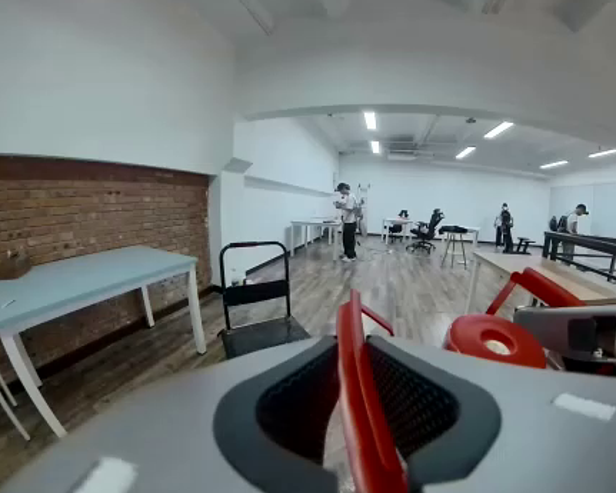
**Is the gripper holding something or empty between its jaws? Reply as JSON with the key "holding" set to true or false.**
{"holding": true}

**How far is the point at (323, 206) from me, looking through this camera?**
6.42 m

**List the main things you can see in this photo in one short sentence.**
There are tables, chairs, a brick wall, ceiling lights, a few people and some red objects near the gripper.

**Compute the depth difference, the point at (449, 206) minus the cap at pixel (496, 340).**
5.34 m

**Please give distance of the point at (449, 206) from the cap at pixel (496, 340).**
6.82 m

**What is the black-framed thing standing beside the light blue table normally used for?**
Sitting on.

